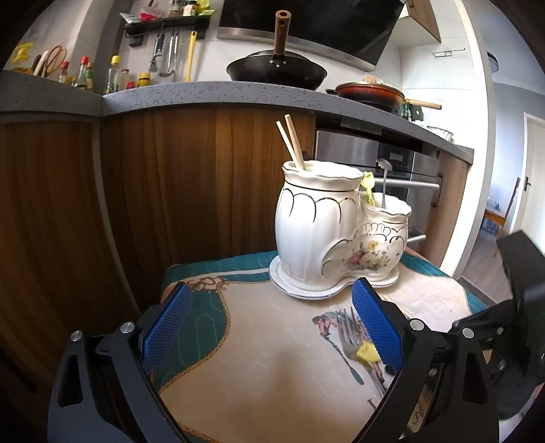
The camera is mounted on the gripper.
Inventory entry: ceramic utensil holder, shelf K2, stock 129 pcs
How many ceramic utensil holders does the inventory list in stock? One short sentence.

The inventory lists 129 pcs in stock.

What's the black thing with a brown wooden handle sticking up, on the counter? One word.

Pan

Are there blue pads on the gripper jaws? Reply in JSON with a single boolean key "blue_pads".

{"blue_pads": true}

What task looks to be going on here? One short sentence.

A robot seems to be handling cutlery on a table next to a white ceramic utensil holder.

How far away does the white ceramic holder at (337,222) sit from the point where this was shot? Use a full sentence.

The white ceramic holder at (337,222) appears at a camera distance of 188 millimetres.

